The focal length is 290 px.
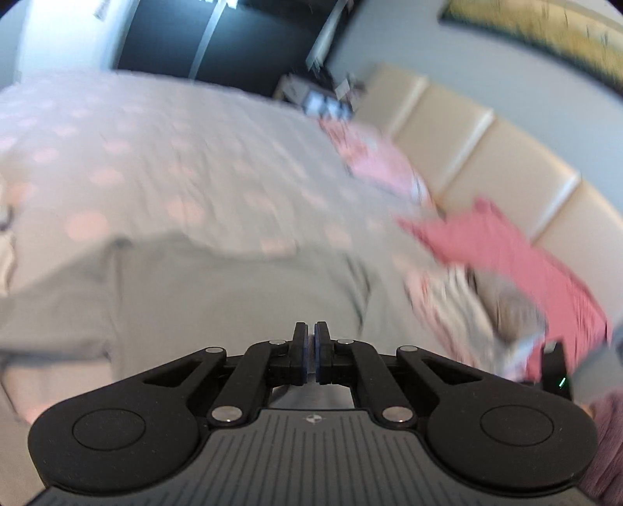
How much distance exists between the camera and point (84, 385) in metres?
0.206

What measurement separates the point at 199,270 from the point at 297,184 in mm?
445

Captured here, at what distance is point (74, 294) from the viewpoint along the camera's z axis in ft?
0.867

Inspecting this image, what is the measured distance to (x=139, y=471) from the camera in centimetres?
3.8

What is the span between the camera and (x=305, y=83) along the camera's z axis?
5.735 ft

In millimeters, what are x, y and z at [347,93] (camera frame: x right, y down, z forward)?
(239, -1142, 1764)

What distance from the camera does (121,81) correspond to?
87.0 centimetres

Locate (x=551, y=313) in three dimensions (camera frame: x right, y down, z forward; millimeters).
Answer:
(669, 150, 602)

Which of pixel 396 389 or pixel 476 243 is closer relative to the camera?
pixel 396 389

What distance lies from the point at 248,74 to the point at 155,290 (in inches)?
89.51

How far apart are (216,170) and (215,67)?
6.082 ft

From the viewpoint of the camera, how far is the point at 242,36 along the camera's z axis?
173.2 cm

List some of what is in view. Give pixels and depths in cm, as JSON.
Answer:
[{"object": "pillow", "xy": [518, 253], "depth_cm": 75.0}]

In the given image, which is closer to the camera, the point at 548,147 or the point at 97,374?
the point at 97,374

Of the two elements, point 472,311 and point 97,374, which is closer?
point 97,374

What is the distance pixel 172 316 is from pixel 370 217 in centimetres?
62.1

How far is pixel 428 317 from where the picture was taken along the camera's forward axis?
547 millimetres

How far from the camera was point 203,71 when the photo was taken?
1817mm
